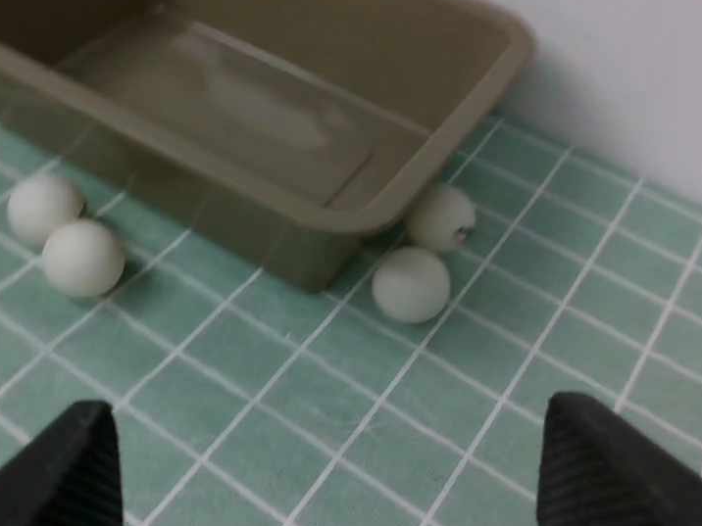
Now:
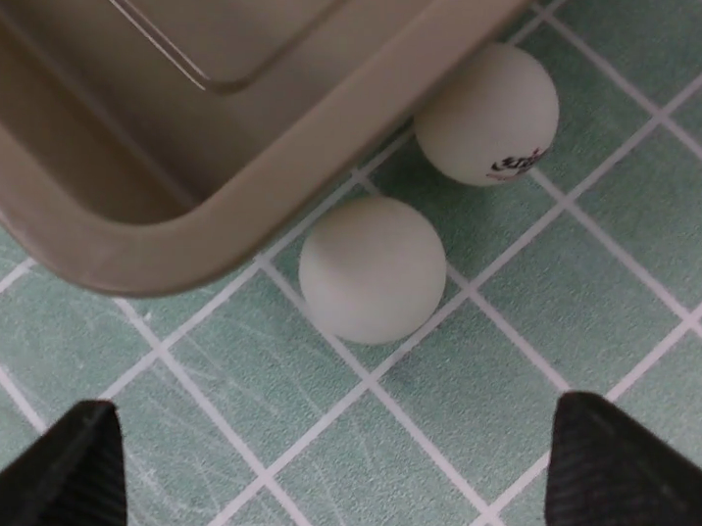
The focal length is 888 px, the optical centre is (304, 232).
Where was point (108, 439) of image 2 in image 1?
on the gripper
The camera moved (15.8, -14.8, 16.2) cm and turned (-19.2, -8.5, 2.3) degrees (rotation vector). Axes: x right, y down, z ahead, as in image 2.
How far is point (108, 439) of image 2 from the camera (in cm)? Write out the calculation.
In image 1: it moves with the camera, so can't triangulate
Estimated depth ≈ 11.1 cm
